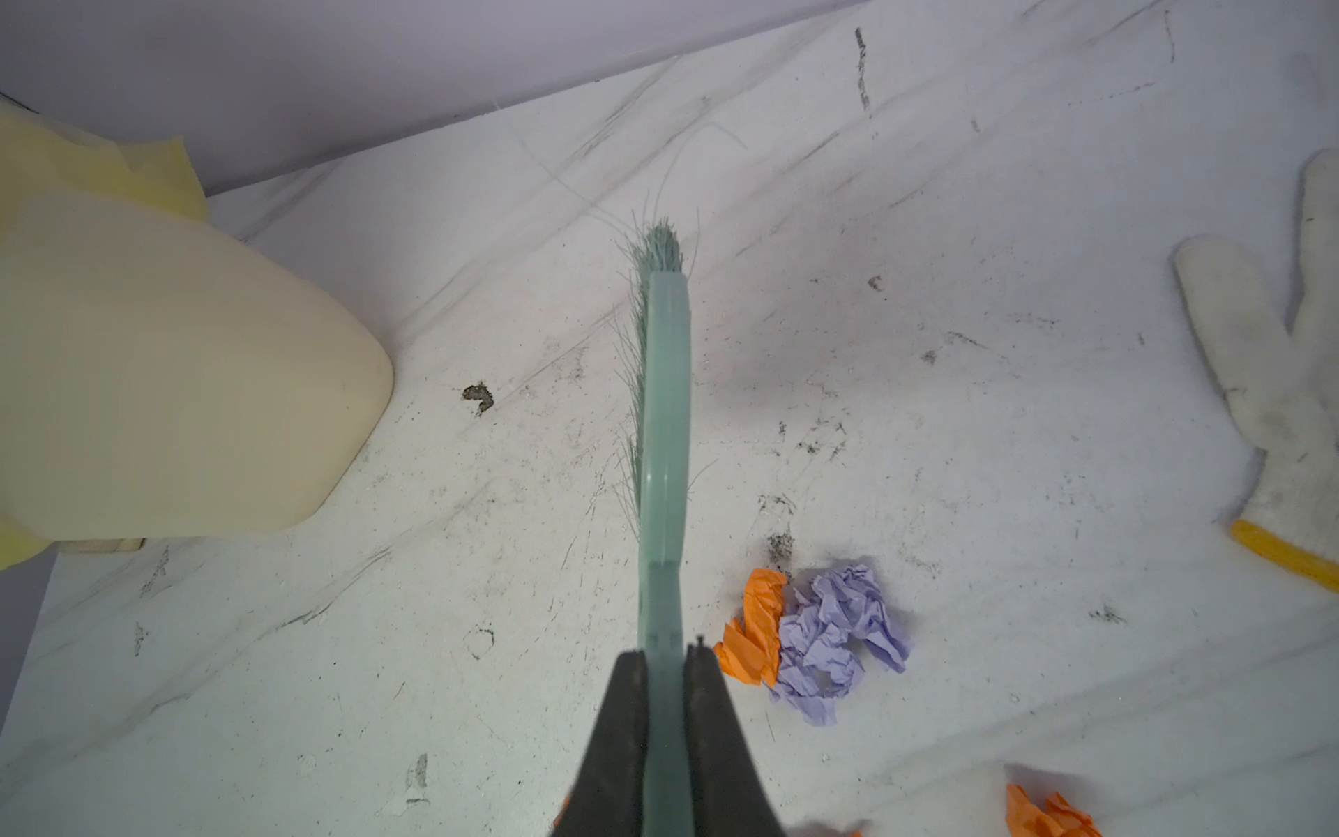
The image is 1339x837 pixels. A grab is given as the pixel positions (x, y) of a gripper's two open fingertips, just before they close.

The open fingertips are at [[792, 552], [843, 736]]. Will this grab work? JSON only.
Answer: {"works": true}

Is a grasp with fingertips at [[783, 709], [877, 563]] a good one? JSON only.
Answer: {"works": true}

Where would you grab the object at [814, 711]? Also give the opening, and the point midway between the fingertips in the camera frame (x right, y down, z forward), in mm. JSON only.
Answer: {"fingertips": [[785, 716], [837, 550]], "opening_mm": 88, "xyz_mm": [84, 118, 261]}

